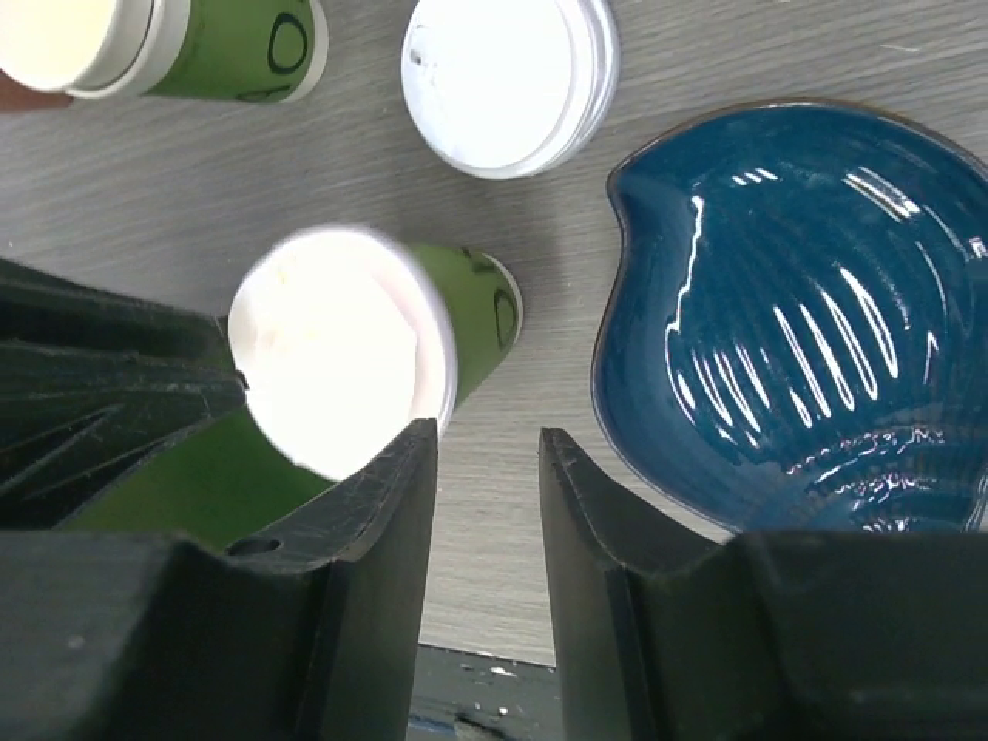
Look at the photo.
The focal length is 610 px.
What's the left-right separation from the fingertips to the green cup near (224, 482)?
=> left: 0.136 m
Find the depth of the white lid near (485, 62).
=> about 0.250 m
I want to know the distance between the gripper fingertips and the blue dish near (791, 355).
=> about 0.161 m
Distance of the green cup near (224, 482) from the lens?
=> about 0.306 m
